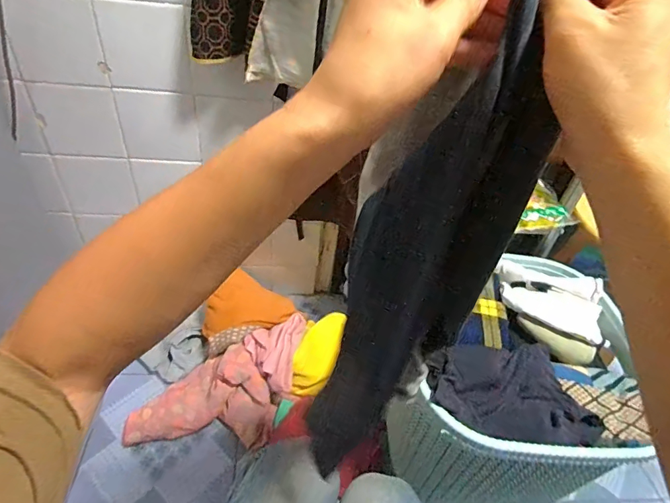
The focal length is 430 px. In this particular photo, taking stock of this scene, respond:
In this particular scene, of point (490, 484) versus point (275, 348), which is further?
point (275, 348)

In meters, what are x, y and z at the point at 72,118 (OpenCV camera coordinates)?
(-0.506, -0.257, 0.823)

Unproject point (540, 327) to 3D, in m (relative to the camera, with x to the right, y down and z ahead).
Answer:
(0.361, 0.135, 0.754)

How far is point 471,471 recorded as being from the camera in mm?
672

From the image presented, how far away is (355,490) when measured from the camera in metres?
0.561

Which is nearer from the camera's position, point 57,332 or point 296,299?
point 57,332

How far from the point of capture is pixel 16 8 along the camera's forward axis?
67.7 cm

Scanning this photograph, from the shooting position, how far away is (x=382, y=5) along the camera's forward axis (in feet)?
0.621

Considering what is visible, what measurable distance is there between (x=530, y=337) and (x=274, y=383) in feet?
1.660

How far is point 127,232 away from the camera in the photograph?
0.750 feet

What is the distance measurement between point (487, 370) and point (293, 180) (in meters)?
0.608

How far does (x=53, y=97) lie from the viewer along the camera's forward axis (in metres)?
0.782

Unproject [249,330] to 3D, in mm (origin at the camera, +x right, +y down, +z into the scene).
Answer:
(-188, 174, 941)

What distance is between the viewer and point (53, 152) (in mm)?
865

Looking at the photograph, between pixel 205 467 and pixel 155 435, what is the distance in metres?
0.126

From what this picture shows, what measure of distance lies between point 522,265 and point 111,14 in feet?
2.904

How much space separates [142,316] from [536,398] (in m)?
0.649

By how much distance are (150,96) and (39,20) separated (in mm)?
193

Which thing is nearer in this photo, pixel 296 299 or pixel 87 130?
pixel 87 130

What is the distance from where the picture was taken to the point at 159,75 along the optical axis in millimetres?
788

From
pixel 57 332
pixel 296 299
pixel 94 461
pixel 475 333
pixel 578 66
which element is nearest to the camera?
pixel 578 66

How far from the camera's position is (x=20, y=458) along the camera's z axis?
0.684 ft

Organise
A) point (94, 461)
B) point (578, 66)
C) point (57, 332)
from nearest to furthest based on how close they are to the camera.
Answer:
1. point (578, 66)
2. point (57, 332)
3. point (94, 461)
